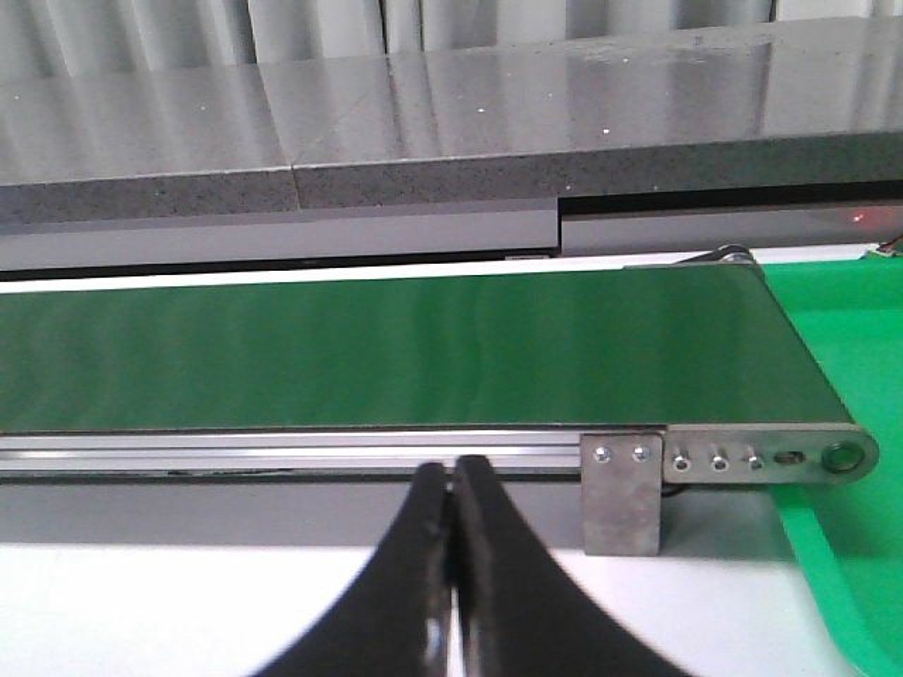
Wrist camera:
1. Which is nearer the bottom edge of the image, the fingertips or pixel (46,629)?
pixel (46,629)
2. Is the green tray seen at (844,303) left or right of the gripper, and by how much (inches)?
10.3 inches to the right
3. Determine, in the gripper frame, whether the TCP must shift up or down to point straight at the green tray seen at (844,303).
down
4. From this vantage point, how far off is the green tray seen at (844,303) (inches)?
18.3 inches
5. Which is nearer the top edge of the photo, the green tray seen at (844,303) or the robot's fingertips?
the green tray seen at (844,303)
